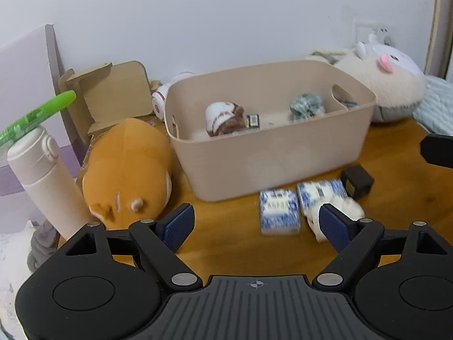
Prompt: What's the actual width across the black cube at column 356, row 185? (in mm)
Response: Around 42 mm, I'd say.

